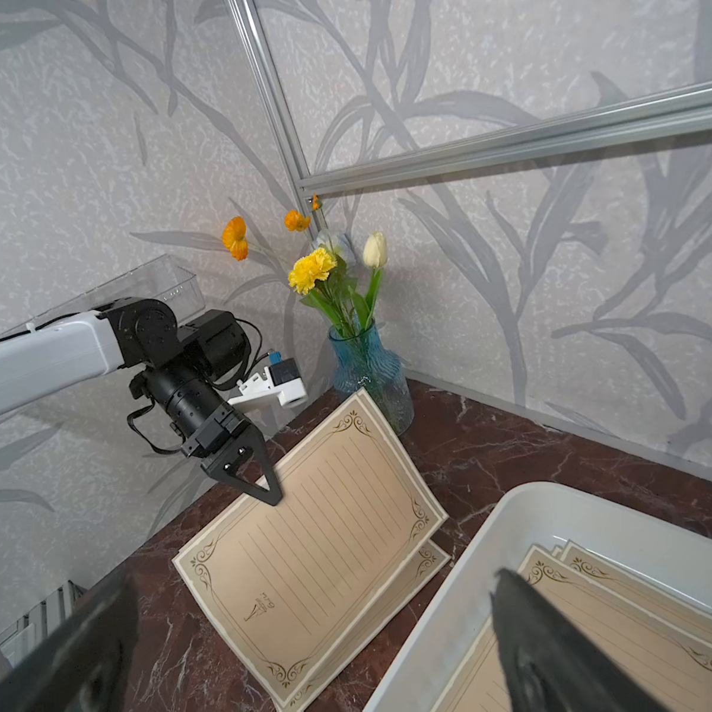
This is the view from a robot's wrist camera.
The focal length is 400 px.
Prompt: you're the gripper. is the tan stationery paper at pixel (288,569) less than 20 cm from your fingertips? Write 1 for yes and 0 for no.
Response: 0

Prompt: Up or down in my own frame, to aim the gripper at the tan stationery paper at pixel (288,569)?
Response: down

